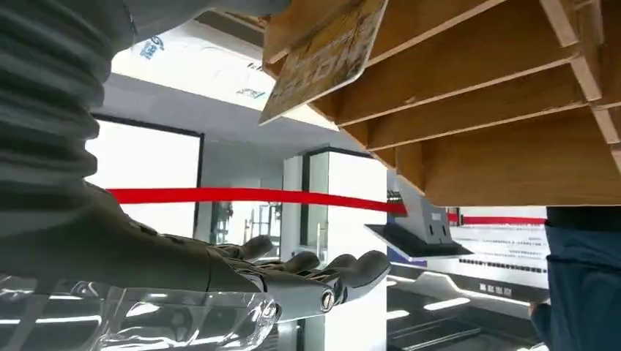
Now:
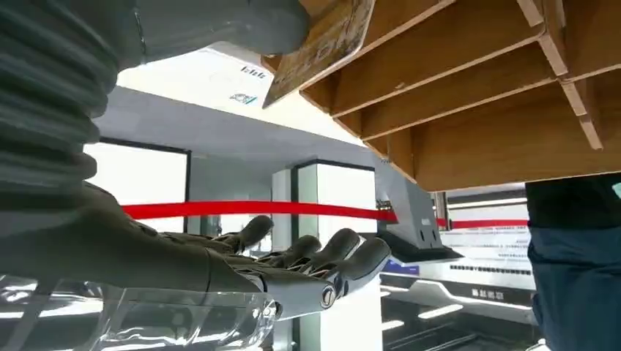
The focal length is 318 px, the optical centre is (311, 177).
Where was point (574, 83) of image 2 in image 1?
[608, 110]
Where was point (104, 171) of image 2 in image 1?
[119, 152]
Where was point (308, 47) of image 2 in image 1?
[308, 61]
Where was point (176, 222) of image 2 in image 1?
[187, 207]
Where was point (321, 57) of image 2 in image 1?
[320, 75]
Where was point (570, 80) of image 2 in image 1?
[604, 106]
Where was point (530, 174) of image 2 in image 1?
[546, 198]
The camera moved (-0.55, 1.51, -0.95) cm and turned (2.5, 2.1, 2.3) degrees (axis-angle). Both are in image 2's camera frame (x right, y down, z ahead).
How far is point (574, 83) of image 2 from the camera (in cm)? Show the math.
Match in image 1: (608, 110)
Lens distortion: small
Without the rotation = (608, 110) rotated by (-2.5, -2.1, -2.3) degrees = (582, 115)
Disparity in y = 115 - 83 = 32 px
Pixels from centre = 115 - 177 = -62 px
Depth = (focal length · move down - pixels from centre · move ahead) / disparity = (318 · 1.51 - (-62) · (-0.95)) / 32 = (480.18 - 58.9) / 32 = 421.28 / 32 = 13.2 cm
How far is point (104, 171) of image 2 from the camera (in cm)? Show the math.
Match in image 1: (119, 152)
Lens distortion: small
Without the rotation = (119, 152) rotated by (-2.5, -2.1, -2.3) degrees = (103, 174)
Disparity in y = 174 - 171 = 3 px, too small to triangulate
Depth by eye ≈ 211.1 cm
